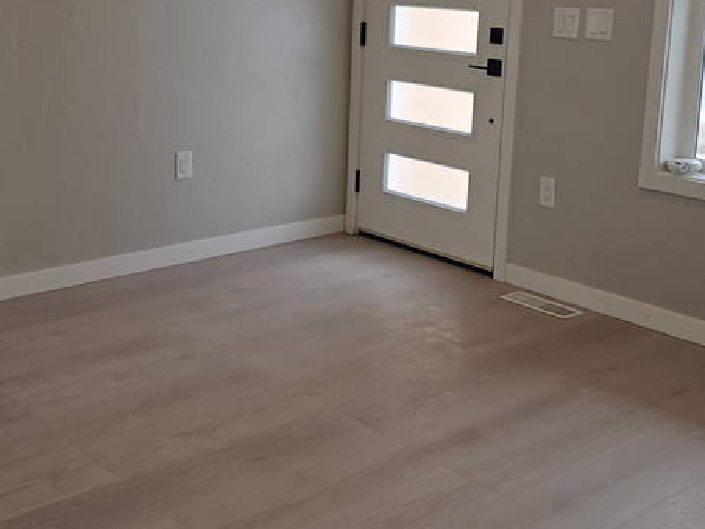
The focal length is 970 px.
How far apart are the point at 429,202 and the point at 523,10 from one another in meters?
1.08

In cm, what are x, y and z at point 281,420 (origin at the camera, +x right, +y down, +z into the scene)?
(-22, 48, 308)

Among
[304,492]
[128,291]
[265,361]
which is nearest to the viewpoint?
[304,492]

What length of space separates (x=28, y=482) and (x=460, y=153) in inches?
99.3

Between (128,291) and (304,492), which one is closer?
(304,492)

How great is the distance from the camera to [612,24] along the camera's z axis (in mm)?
3779

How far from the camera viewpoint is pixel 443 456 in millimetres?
2902

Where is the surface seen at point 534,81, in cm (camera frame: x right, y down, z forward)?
(78, -79, 411)

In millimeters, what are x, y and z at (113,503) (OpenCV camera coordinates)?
(-628, 617, 2614)

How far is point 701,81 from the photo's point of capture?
3.69 m

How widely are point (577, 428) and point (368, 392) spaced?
68 centimetres

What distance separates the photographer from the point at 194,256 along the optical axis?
4587mm

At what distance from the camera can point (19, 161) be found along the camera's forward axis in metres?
3.89

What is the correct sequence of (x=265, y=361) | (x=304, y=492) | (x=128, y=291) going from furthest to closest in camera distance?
1. (x=128, y=291)
2. (x=265, y=361)
3. (x=304, y=492)

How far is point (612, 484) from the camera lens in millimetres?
2790

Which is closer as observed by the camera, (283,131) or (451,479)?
(451,479)

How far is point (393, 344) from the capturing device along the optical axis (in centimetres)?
370

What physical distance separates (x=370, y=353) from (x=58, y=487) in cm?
129

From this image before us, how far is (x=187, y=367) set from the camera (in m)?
3.44

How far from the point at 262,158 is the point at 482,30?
4.08 ft

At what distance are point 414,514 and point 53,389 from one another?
52.2 inches

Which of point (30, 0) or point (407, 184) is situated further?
point (407, 184)

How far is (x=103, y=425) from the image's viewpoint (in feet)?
9.90
